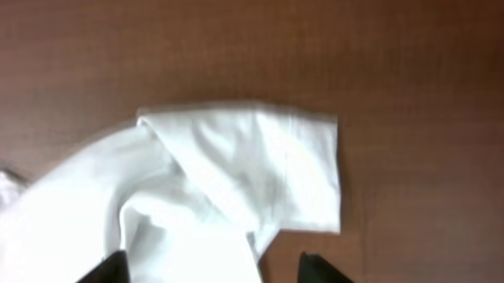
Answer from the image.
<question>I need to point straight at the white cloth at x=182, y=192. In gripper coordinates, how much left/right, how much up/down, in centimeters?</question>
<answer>Left 3 cm, down 6 cm</answer>
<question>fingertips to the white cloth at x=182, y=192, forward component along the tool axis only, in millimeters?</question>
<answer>Roughly 131 mm</answer>
